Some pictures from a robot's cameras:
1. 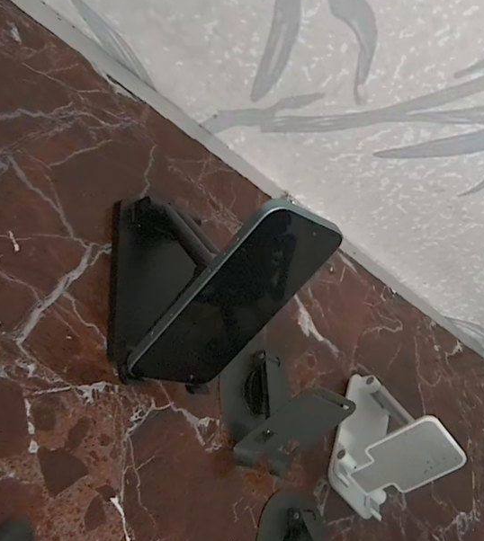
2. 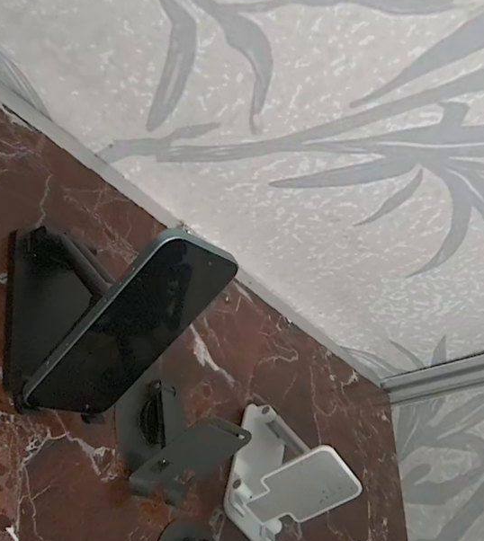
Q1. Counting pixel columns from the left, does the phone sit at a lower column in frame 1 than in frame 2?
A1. No.

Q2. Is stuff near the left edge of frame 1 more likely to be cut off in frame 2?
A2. Yes.

